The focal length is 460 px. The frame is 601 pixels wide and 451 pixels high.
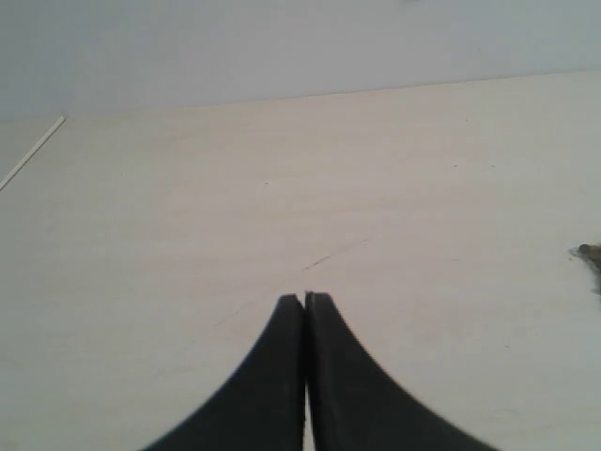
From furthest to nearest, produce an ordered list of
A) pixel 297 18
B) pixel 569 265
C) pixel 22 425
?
pixel 297 18
pixel 569 265
pixel 22 425

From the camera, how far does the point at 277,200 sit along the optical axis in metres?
0.462

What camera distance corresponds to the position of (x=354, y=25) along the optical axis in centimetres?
61.7

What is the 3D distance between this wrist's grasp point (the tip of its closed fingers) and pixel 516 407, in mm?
214

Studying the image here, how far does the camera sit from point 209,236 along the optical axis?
427 millimetres

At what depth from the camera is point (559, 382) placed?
0.277m

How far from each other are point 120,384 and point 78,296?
4.11 inches

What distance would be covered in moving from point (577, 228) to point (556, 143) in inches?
5.72

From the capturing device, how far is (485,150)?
19.68 inches

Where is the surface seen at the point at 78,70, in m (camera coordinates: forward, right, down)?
(0.659, -0.311, -0.189)

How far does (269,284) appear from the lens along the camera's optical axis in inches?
14.54

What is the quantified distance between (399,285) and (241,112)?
380 mm

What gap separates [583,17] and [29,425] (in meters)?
0.733

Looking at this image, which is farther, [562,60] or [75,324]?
[562,60]

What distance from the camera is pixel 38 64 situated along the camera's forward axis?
652 millimetres

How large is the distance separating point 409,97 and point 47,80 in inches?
20.19

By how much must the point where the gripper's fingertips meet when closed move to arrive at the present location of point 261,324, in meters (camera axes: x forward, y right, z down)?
(0.217, -0.029, 0.055)

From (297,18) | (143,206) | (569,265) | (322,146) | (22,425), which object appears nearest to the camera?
(22,425)

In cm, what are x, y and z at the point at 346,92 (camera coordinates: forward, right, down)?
(67.7, 7.1, -16.4)

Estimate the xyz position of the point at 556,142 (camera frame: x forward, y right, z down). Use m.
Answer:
(0.498, 0.275, -0.066)

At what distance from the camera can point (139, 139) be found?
23.84 inches

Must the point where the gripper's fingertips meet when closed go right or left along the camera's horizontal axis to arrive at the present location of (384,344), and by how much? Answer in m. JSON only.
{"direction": "right", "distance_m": 0.056}

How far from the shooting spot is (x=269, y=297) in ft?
1.175

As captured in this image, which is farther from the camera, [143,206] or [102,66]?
[102,66]

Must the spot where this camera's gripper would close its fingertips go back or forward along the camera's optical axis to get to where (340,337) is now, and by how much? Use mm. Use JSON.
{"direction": "back", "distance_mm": 28}

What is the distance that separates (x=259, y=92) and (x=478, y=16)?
0.311 m

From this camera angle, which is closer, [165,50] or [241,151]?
[241,151]
